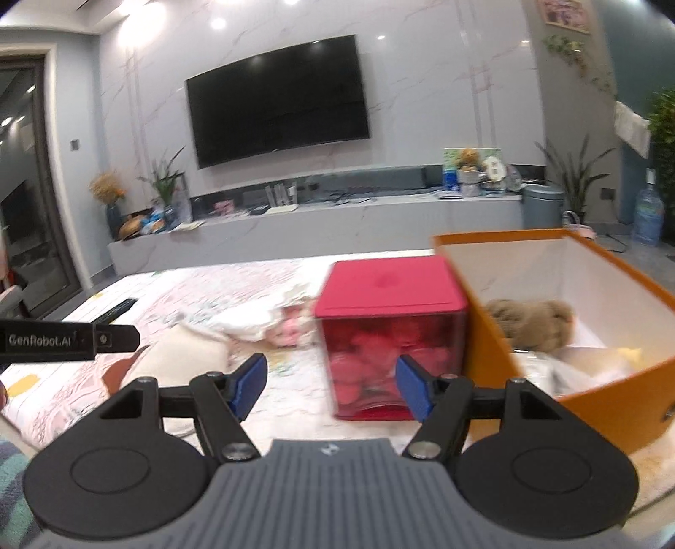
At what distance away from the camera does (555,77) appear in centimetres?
129.3

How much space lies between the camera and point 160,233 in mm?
2021

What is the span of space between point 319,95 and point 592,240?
163.3 cm

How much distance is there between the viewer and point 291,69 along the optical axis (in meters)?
1.54

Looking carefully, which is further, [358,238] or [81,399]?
[358,238]

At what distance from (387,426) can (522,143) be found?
1.98 metres

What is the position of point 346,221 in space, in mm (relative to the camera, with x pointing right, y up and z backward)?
(71, 361, -1757)

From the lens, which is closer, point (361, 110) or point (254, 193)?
point (361, 110)

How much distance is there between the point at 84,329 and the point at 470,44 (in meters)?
2.13

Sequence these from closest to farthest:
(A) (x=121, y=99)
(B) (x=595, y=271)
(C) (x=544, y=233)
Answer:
(B) (x=595, y=271)
(C) (x=544, y=233)
(A) (x=121, y=99)

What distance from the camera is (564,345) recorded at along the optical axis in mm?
248

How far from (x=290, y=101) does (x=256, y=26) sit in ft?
2.18

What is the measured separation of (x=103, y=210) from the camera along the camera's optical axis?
7.214ft

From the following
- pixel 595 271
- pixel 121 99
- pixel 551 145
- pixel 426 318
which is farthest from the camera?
pixel 121 99

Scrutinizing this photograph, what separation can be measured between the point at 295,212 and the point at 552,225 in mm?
1427

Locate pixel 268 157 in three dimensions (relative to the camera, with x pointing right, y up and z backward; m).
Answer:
(-0.421, 0.824, -1.895)

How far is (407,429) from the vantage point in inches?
9.73

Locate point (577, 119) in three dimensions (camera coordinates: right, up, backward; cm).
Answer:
(157.5, 107.6, -137.0)

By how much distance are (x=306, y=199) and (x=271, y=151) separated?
387mm

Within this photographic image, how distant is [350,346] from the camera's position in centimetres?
24.3

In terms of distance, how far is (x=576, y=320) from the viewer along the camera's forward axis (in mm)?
326

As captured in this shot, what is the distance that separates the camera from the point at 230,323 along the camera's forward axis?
0.39 meters

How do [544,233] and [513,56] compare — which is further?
[513,56]
